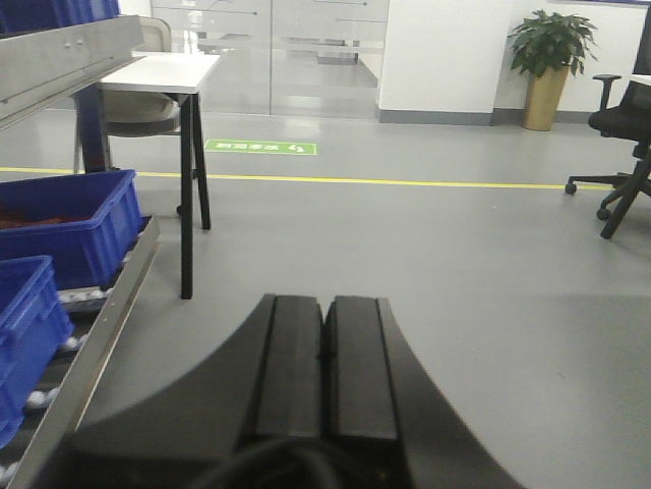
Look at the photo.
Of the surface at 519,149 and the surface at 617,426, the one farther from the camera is the surface at 519,149.
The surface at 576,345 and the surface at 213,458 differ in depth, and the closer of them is the surface at 213,458.
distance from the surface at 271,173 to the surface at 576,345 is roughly 1.9 meters
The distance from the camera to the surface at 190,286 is 1.8 meters.
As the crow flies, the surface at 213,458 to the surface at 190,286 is 1.8 meters.
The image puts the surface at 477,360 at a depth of 1.5 meters.
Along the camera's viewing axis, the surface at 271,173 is 3.0 meters out.
